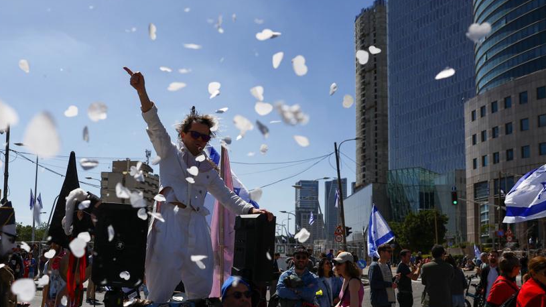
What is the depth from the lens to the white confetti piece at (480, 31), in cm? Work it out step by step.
Opposite edges: (466, 32), (490, 32)
Real span across the view ≈ 15.4 cm
Span in pixels = 490 − 466 = 24 px
Focal length ≈ 530 px
Distance = focal length × real span ÷ span in pixels = 530 × 15.4 ÷ 24 = 340.1 cm
